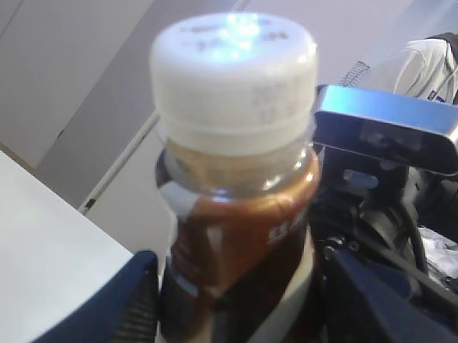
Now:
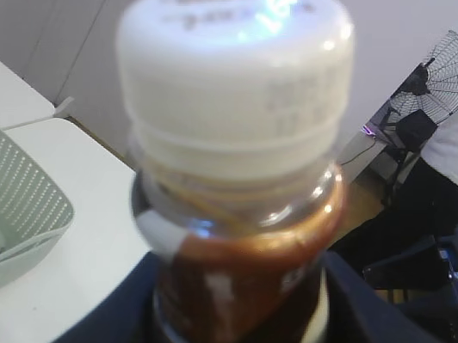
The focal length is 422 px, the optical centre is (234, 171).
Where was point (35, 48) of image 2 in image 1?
out of view
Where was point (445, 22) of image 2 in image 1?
[354, 54]
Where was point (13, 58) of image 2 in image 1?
out of view
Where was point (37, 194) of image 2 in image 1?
out of view
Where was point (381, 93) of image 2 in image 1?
hidden
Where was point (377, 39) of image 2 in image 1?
hidden
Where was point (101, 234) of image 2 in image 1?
[1, 250]
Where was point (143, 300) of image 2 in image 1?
on the gripper
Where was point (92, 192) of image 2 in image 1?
out of view
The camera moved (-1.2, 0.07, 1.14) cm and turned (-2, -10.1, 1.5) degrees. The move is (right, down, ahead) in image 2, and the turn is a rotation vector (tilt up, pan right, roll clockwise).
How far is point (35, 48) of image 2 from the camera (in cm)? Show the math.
Match in image 1: out of view, so can't triangulate
Depth ≈ 158.4 cm
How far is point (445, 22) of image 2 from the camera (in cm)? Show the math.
Match in image 1: (354, 54)
Lens distortion: small
Without the rotation = (354, 54) rotated by (2, 10.1, -1.5) degrees = (438, 25)
Parallax in x = 438 − 445 = -7 px, too small to triangulate
Depth ≈ 124.7 cm
